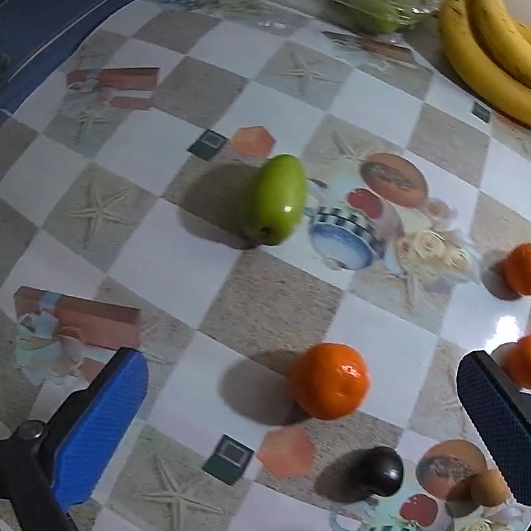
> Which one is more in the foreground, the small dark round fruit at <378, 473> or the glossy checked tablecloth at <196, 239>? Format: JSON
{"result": "small dark round fruit"}
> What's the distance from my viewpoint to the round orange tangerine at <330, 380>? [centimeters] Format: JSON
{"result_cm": 16.7}
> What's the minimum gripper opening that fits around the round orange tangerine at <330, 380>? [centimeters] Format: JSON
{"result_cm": 4.1}
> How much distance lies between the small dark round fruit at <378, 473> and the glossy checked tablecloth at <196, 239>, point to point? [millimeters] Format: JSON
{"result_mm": 170}
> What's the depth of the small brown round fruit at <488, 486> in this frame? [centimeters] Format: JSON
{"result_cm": 16.3}
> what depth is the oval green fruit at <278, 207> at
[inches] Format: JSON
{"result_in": 8.1}
